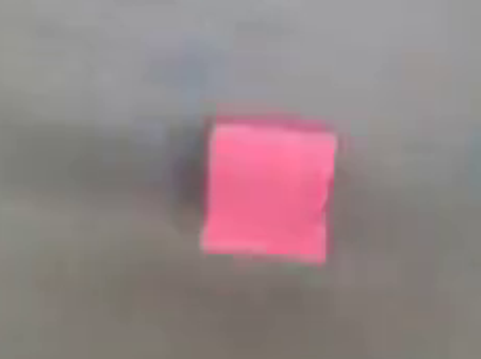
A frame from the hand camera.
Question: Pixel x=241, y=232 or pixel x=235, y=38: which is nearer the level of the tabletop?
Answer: pixel x=235, y=38

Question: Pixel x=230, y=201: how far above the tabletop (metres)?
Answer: 0.121 m

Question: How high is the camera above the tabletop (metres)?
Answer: 0.505 m

